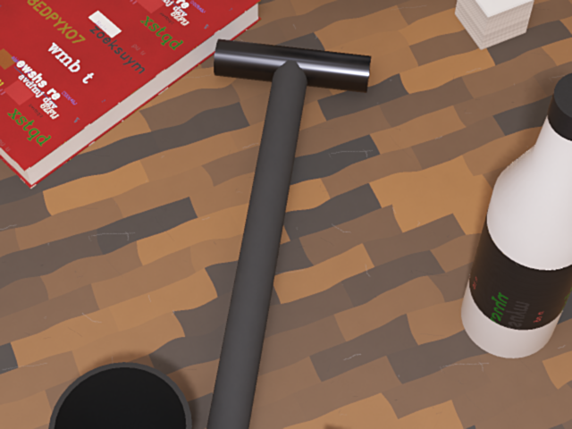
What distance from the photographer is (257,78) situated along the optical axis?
2.777ft

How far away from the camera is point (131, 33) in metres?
0.854

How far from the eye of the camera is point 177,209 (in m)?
0.802

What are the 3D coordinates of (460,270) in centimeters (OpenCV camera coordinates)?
(11.4, 3.7, 77.8)

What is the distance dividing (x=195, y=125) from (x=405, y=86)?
154mm

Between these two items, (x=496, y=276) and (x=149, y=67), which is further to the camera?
(x=149, y=67)

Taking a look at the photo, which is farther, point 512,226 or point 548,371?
point 548,371

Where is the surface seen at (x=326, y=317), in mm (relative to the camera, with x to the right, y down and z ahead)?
(26, 66, 760)

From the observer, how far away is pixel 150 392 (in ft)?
2.148

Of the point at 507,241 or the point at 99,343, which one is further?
the point at 99,343

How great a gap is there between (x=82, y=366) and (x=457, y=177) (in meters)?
0.283

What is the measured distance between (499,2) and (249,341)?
314 millimetres

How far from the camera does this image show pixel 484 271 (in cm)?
68.5

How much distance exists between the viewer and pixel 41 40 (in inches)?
33.49

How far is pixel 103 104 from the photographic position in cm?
82.1

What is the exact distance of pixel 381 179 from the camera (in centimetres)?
81.5

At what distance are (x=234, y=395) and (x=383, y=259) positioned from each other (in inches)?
5.71

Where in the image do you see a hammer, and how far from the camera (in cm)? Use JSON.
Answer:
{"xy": [267, 202], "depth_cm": 77.5}
